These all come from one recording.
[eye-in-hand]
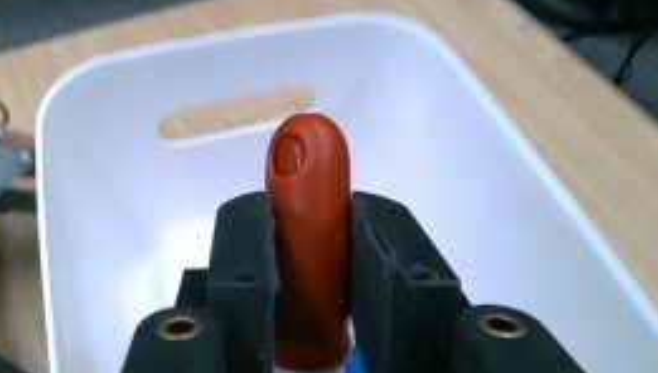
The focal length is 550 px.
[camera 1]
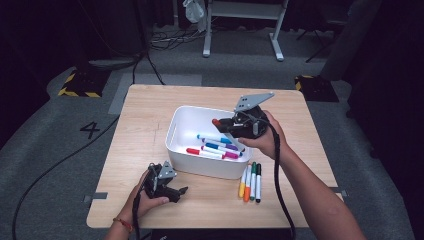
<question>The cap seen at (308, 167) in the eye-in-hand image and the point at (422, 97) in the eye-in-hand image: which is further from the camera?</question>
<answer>That would be the point at (422, 97) in the eye-in-hand image.</answer>
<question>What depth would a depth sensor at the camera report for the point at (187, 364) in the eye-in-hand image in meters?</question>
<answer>0.061 m from the camera.</answer>
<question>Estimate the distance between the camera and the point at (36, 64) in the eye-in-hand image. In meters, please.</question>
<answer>Its depth is about 0.420 m.</answer>
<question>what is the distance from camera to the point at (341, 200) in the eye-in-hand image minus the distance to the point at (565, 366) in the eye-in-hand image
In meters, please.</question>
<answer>by 0.034 m</answer>
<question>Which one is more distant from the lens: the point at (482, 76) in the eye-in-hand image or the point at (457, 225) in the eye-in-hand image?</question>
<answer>It would be the point at (482, 76) in the eye-in-hand image.</answer>
